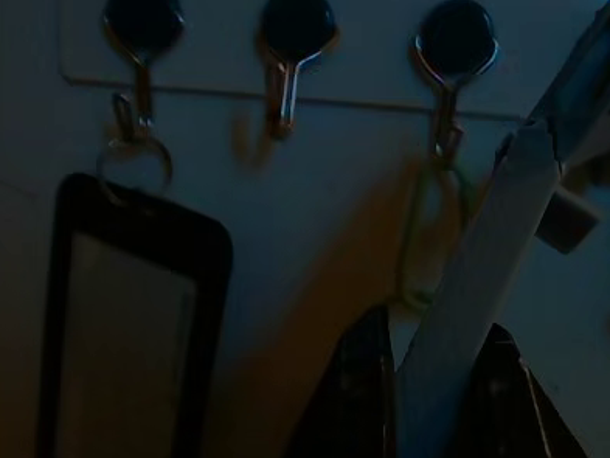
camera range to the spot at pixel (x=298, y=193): 6.5 inches.
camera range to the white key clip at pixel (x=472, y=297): 3.5 inches.
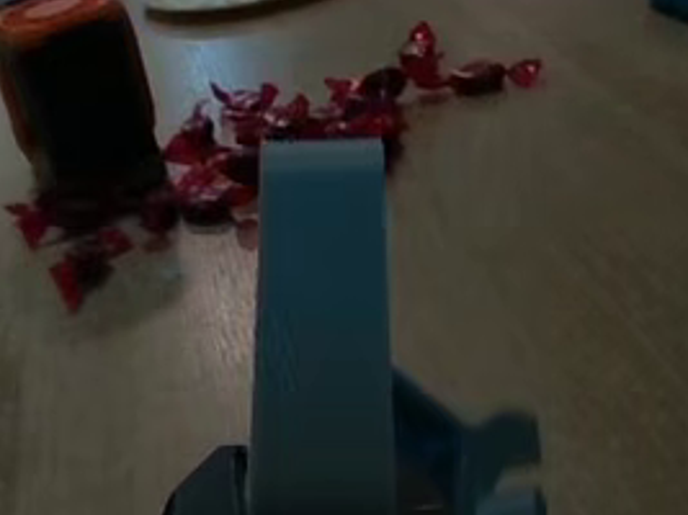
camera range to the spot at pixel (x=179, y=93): 23.3 inches.
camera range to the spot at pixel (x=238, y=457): 4.0 inches.
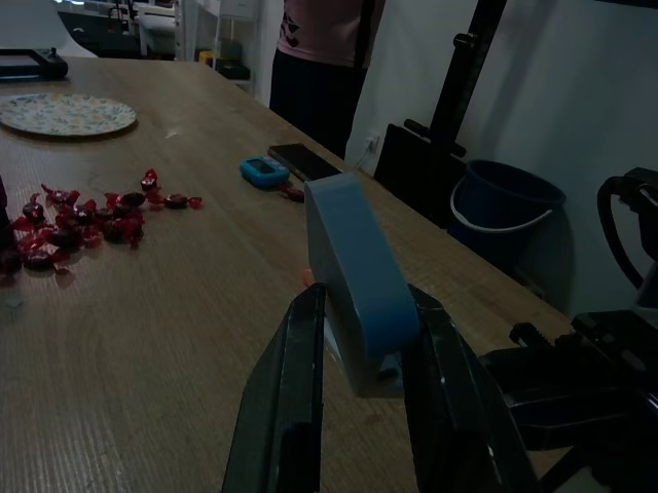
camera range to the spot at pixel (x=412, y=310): 3.1 inches.
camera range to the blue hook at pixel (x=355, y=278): 3.2 inches.
